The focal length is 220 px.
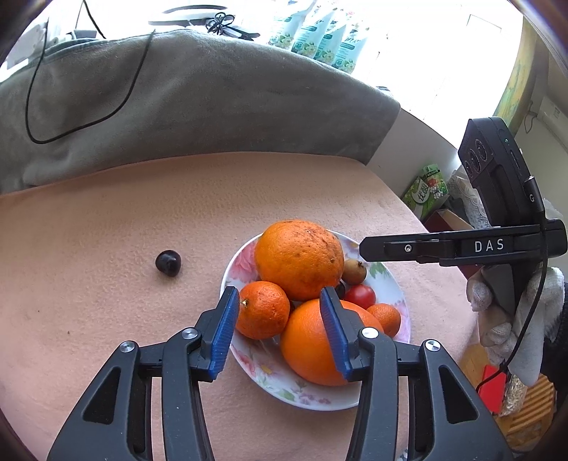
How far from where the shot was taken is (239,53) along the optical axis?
0.643 ft

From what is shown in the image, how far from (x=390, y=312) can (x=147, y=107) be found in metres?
0.328

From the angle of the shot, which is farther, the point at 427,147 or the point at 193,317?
the point at 427,147

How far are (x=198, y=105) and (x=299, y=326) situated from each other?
26.0cm

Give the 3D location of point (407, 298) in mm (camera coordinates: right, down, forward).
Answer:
(162, 81, 236)

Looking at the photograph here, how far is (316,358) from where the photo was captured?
0.116 m

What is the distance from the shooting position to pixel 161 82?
0.586ft

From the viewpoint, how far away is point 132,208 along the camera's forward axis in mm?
213

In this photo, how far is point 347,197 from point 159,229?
29.2cm

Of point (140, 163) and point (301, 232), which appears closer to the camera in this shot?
point (301, 232)

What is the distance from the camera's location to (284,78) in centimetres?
24.9

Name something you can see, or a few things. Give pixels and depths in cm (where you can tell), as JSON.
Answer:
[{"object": "grey blanket", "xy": [178, 99], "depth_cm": 20.0}, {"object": "pink cloth", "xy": [107, 212], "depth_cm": 19.4}, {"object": "plate", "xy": [259, 369], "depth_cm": 12.7}, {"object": "black cable", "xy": [26, 107]}, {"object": "green carton", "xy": [426, 191], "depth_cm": 65.3}]

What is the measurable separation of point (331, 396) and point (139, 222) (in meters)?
0.244

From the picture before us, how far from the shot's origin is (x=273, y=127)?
312 millimetres

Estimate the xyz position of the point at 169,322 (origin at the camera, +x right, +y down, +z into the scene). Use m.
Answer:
(-0.090, 0.071, 0.152)

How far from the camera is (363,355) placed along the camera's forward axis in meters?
0.068

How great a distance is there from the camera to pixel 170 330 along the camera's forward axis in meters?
0.149

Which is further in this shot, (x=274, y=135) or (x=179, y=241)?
(x=274, y=135)
